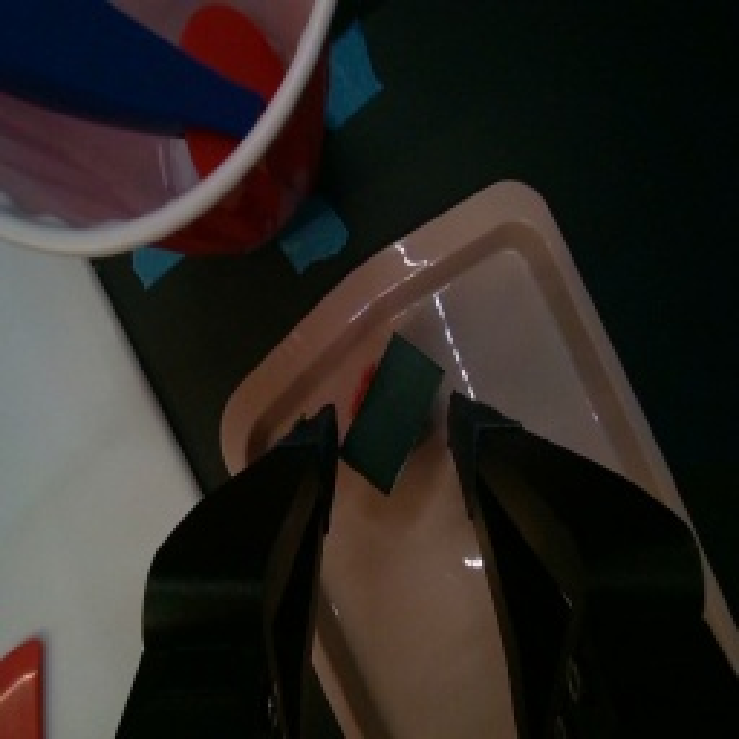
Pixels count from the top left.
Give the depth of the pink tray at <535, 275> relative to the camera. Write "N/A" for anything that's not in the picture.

That's 0.194 m.

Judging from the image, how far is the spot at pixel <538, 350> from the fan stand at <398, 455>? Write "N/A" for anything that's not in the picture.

N/A

